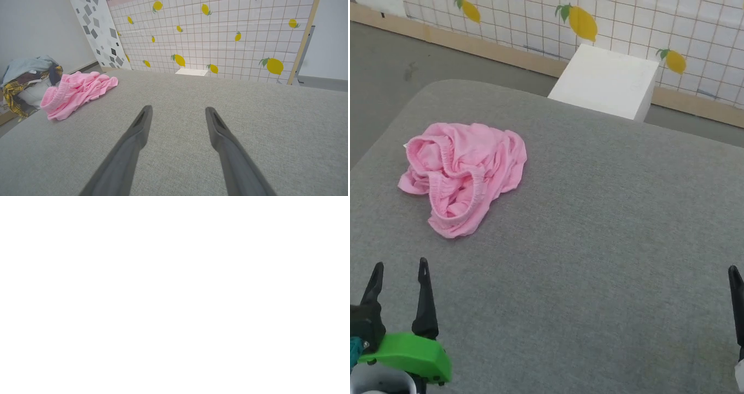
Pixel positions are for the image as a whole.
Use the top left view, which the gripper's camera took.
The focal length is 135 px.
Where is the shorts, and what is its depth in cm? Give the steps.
Position in the image: (78, 91)
Edge pixels: (43, 109), (99, 74)
Span in pixels = sqrt((99 - 43)^2 + (109 - 74)^2) = 66 px
Actual span: about 16.9 cm
Depth = focal length * actual span / span in pixels = 135 * 16.9 / 66 = 34.6 cm
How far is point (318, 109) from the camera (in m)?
0.235
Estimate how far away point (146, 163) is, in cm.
20.4
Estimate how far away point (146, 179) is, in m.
0.186
